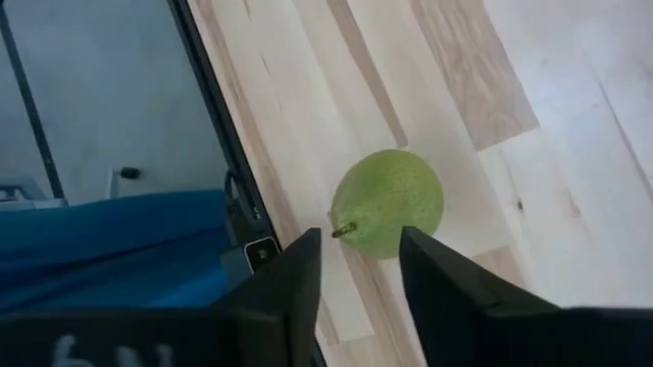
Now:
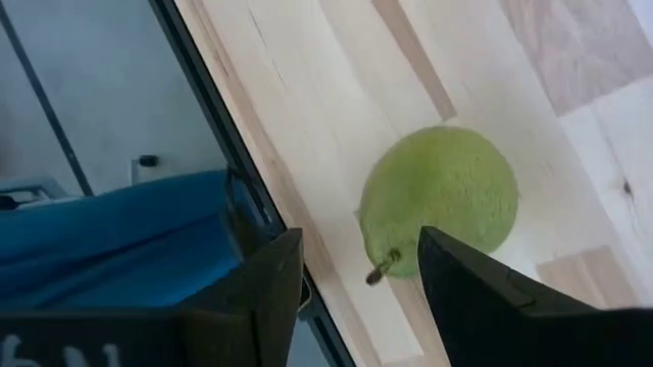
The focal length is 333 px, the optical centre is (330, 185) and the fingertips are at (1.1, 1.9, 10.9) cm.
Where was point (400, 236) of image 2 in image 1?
[357, 213]
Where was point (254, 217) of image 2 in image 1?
[248, 215]
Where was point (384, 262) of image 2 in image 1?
[341, 228]
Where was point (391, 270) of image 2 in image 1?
[345, 236]
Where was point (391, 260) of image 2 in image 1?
[348, 228]
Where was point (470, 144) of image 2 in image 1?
[415, 162]
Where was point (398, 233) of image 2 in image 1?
[356, 211]
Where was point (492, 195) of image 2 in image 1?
[423, 196]
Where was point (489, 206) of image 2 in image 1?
[419, 204]
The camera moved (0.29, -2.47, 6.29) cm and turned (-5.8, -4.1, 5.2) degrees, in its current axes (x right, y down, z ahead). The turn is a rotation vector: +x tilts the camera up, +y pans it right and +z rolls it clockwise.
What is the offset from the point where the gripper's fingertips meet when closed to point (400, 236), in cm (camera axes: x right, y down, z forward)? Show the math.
Same point in image 1: (357, 213)
Lens distortion: small
Corrected for the turn = (357, 213) rotated by (5.8, 4.1, -5.2) degrees = (382, 176)
Shift in y = 176 - 236 = -60 px
Pixels from centre = 176 - 185 = -9 px
Depth = (focal length * move down - pixels from centre * move ahead) / shift = (333 * (-2.47) - (-9) * 6.29) / (-60) = (-822.51 - (-56.61)) / (-60) = -765.9 / (-60) = 12.8 cm
Right of the camera = (x - centre x) * depth / focal length = (400 - 330) * 12.8 / 333 = 2.7 cm
Down from the camera = (y - centre y) * depth / focal length = (236 - 185) * 12.8 / 333 = 2.0 cm
From the fingertips = (right, down, depth) - fingertips = (2.7, 2.0, 12.8) - (1.1, 1.9, 10.9) = (1.6, 0.1, 1.9) cm
Between the fingers? no
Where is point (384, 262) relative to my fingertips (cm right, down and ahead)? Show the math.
Same point in image 1: (341, 228)
Lens distortion: small
Corrected for the turn = (341, 228) rotated by (5.8, 4.1, -5.2) degrees = (367, 192)
Shift in y = 192 - 262 = -70 px
Pixels from centre = 192 - 185 = 7 px
Depth = (focal length * move down - pixels from centre * move ahead) / shift = (333 * (-2.47) - 7 * 6.29) / (-70) = (-822.51 - 44.03) / (-70) = -866.54 / (-70) = 12.4 cm
Right of the camera = (x - centre x) * depth / focal length = (384 - 330) * 12.4 / 333 = 2.0 cm
Down from the camera = (y - centre y) * depth / focal length = (262 - 185) * 12.4 / 333 = 2.9 cm
From the fingertips = (right, down, depth) - fingertips = (2.0, 2.9, 12.4) - (1.1, 1.9, 10.9) = (0.9, 1.0, 1.5) cm
Between the fingers? maybe
